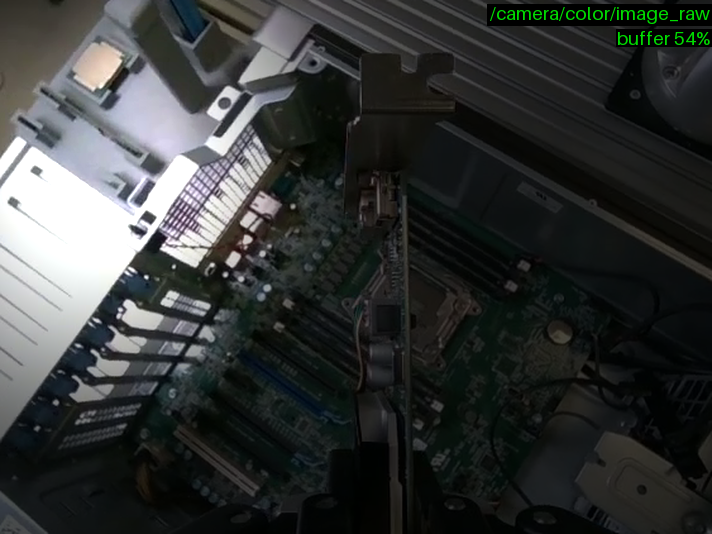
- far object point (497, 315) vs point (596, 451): point (497, 315)
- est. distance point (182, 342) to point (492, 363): 0.264 m
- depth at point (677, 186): 0.455 m
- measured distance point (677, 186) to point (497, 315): 0.207 m
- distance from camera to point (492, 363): 0.414 m
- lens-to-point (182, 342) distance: 0.423 m
